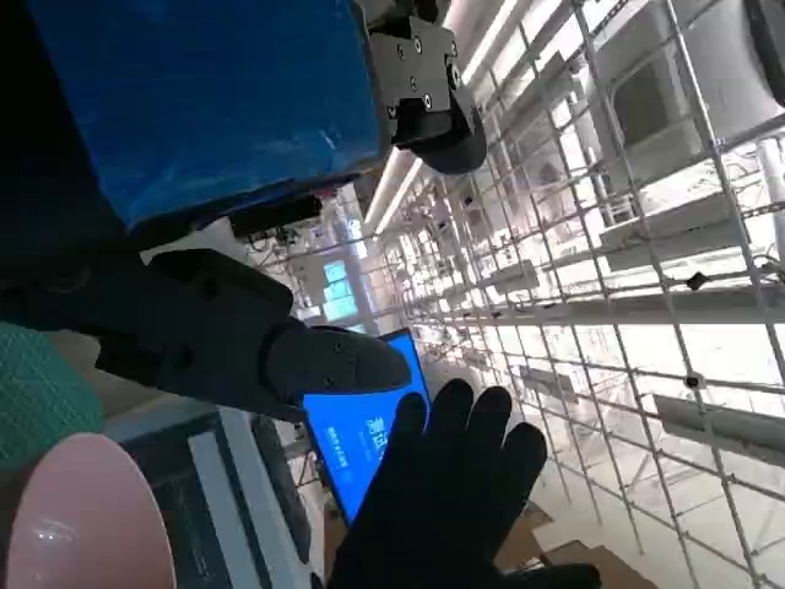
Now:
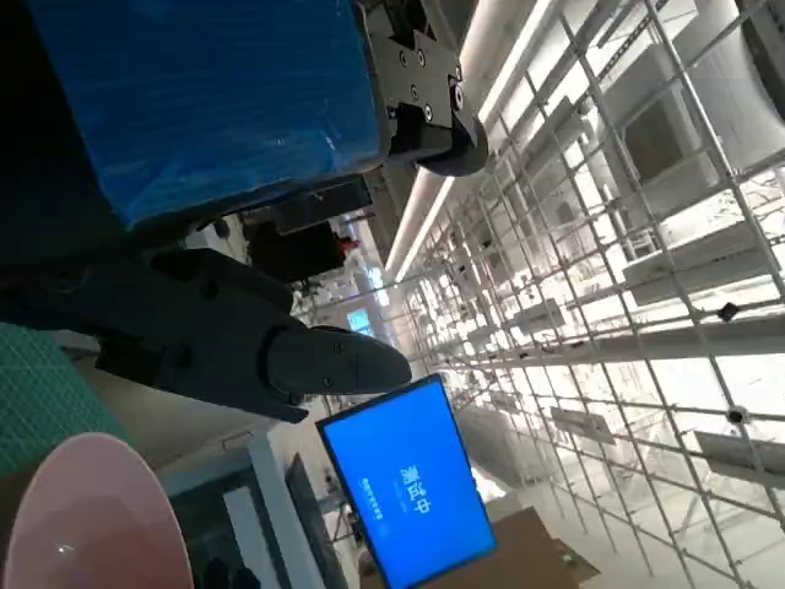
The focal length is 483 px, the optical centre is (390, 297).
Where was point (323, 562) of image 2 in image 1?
[287, 508]
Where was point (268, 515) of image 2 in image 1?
[232, 460]
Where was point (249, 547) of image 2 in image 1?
[213, 490]
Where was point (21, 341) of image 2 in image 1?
out of view
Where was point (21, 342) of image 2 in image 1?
out of view
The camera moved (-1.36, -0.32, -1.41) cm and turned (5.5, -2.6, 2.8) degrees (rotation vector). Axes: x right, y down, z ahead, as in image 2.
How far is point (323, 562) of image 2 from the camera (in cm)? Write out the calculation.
Same point in image 1: (287, 508)
Lens distortion: small
Without the rotation = (287, 508) rotated by (-5.5, 2.6, -2.8) degrees = (317, 568)
Shift in x = 317 − 323 = -6 px, too small to triangulate
Depth ≈ 118.0 cm
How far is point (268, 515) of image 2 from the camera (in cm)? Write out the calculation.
Same point in image 1: (232, 460)
Lens distortion: small
Without the rotation = (232, 460) rotated by (-5.5, 2.6, -2.8) degrees = (260, 518)
Shift in x = 260 − 268 = -8 px, too small to triangulate
Depth ≈ 107.9 cm
